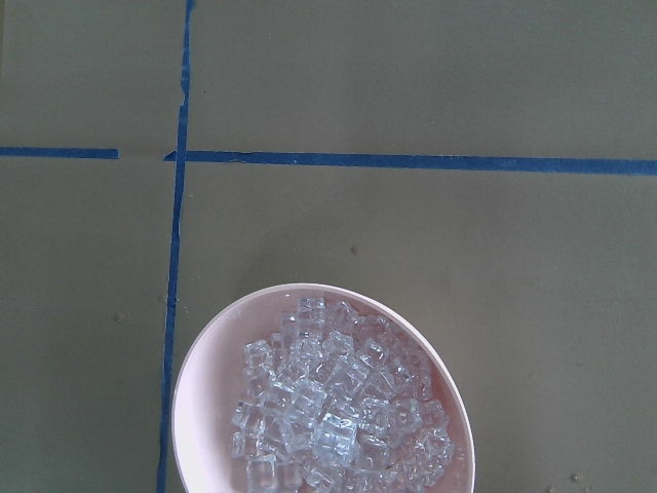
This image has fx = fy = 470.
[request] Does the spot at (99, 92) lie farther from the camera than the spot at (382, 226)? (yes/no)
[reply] yes
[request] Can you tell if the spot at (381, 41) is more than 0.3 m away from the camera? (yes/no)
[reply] yes
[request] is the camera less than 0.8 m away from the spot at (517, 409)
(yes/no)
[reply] yes
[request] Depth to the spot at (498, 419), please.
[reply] roughly 0.354 m
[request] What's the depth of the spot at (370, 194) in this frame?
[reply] roughly 0.382 m
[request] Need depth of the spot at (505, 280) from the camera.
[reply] roughly 0.351 m
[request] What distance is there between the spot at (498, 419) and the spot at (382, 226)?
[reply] roughly 0.170 m
